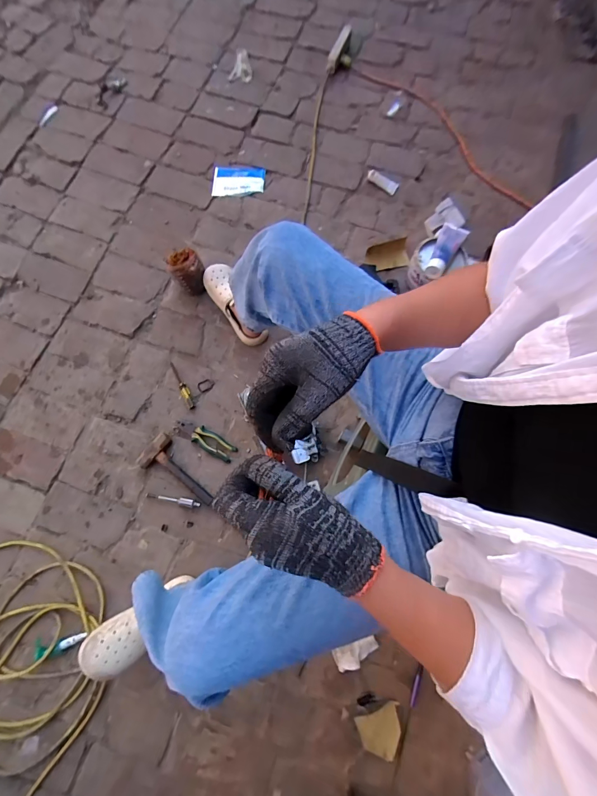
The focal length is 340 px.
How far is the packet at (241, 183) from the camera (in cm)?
113.1
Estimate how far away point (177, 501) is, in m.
0.883
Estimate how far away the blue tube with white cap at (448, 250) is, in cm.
94.2
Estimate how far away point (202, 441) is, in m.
0.929
